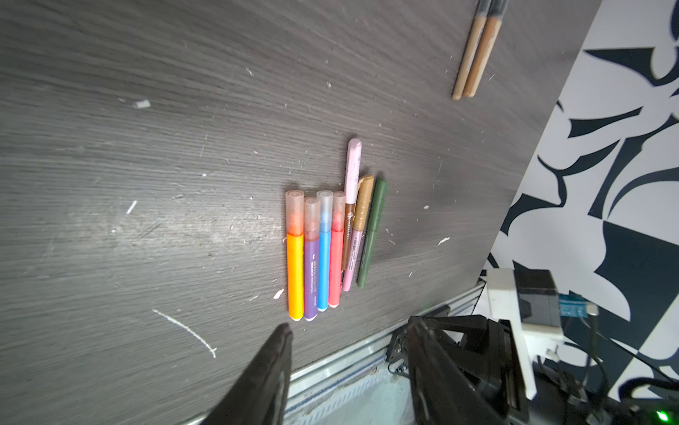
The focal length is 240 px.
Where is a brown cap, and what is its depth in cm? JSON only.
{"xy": [366, 182], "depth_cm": 24.2}
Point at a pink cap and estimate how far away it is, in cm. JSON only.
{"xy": [354, 143], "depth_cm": 21.7}
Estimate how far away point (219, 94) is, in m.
0.15
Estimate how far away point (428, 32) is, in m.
0.24
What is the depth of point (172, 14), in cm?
12.6
